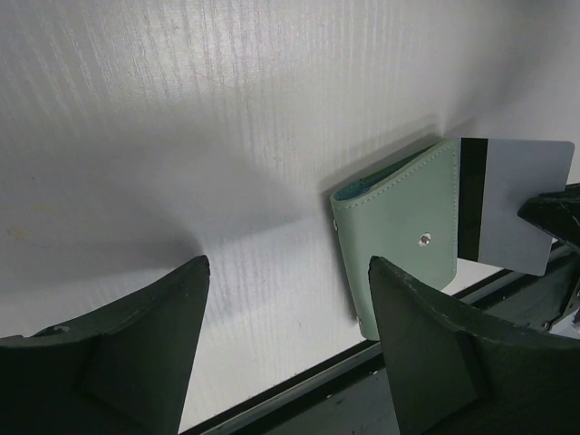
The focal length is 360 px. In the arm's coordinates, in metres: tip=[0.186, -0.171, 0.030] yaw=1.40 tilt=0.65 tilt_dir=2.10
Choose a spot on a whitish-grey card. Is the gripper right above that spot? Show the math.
Whitish-grey card: at (509, 231)
Going straight down, the gripper lands at: (263, 246)
Error right in the picture: about 0.133 m
Error up in the picture: about -0.010 m, after correcting for the viewing angle (in raw pixels, the point is above the landing spot)
Picture right, in the arm's axes = (cos(yaw), sin(yaw)) = (cos(1.40), sin(1.40)) = (0.170, 0.985)
Picture up, in the arm's axes = (-sin(yaw), cos(yaw)) = (-0.985, 0.170)
Move = error right * picture right + error up * picture up = 0.133 * (0.170, 0.985) + (-0.010) * (-0.985, 0.170) = (0.032, 0.129) m
Target = tip + move = (0.186, -0.171) + (0.032, 0.129) = (0.218, -0.042) m
Distance to move = sqrt(0.032^2 + 0.129^2) = 0.133 m
Lined up (within 0.02 m)? 0.133 >= 0.02, so no
